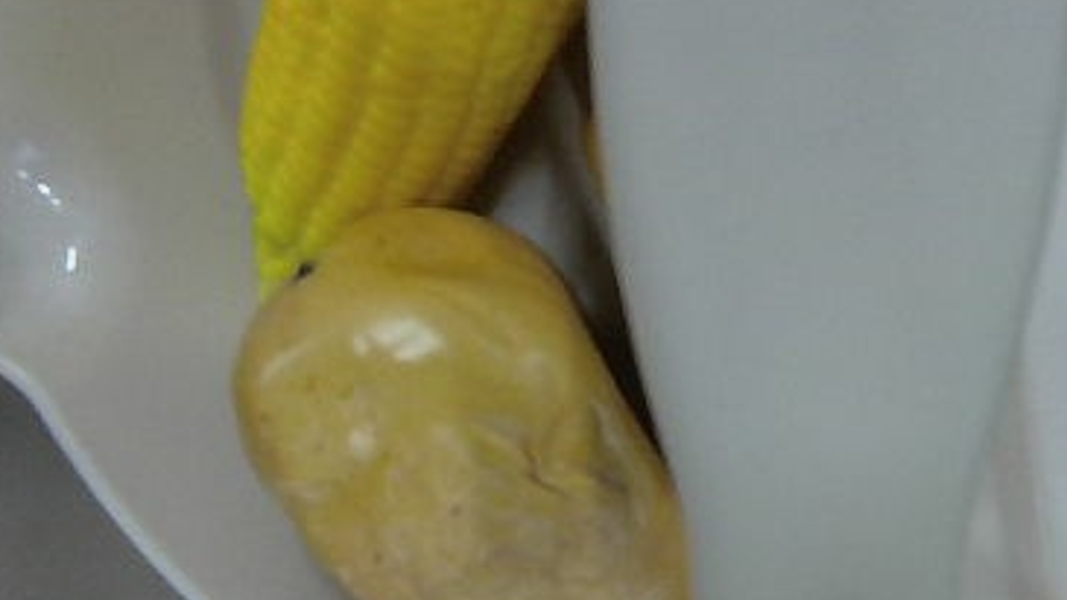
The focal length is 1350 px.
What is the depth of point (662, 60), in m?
0.103
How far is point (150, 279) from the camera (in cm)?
24.0
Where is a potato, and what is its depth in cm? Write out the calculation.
Pixel: (437, 422)
Opposite edges: (312, 549), (611, 378)
Size in the image = √((611 - 312)² + (549 - 378)²) = 344 px
Physical size ≈ 5.4 cm
Distance from the camera = focal length · physical size / size in the image = 1350 · 5.4 / 344 = 21.2 cm
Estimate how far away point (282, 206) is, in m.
0.224
